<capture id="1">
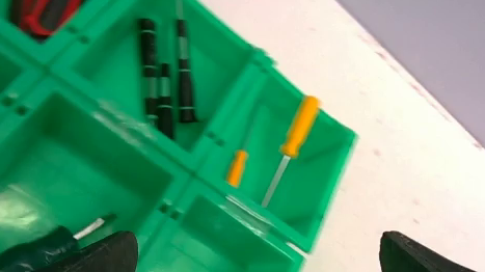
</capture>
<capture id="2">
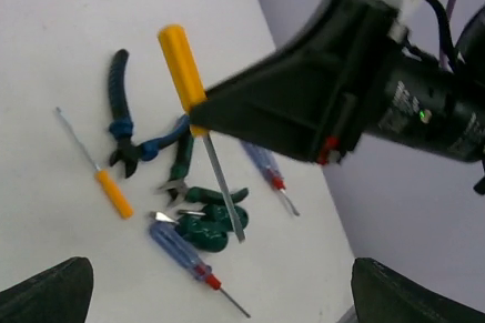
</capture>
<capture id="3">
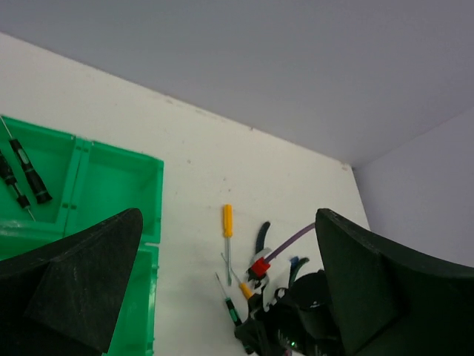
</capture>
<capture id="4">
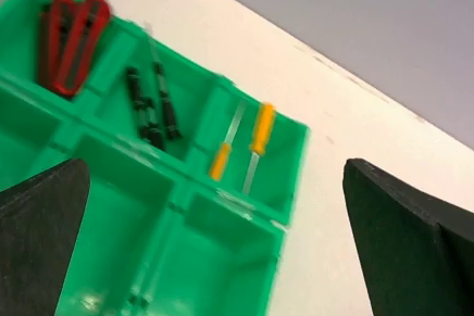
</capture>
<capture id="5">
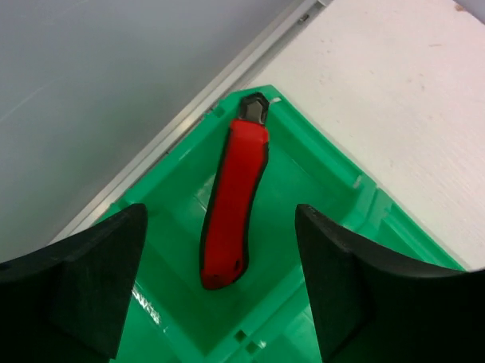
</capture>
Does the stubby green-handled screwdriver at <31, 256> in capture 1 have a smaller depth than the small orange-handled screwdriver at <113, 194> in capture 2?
yes

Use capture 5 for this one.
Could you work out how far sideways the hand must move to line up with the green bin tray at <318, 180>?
right: 7.9 centimetres

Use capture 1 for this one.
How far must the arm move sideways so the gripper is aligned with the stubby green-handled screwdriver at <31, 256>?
left: 16.7 centimetres

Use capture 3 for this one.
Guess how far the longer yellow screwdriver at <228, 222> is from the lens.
57.6 centimetres

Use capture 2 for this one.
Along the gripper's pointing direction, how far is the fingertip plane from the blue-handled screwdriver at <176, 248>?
17.6 centimetres

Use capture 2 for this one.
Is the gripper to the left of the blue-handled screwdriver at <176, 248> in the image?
no

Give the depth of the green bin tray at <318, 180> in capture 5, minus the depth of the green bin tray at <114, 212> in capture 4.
-17.7 centimetres

